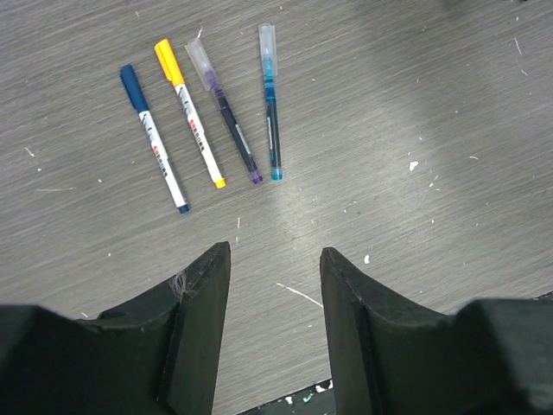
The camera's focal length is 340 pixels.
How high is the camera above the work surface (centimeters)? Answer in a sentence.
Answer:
It's 33.2 cm up.
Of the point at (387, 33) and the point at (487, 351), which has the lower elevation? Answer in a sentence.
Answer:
It's the point at (387, 33).
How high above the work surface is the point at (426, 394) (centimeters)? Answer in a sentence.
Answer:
It's 29.2 cm up.
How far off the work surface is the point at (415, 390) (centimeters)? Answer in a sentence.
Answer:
Its height is 28.9 cm.
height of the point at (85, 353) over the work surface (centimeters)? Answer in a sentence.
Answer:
Its height is 29.2 cm.
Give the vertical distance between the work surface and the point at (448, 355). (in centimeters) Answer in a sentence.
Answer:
It's 29.6 cm up.
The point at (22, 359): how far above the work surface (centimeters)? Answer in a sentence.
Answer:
It's 30.0 cm up.
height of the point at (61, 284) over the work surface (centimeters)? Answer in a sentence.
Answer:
It's 0.0 cm up.
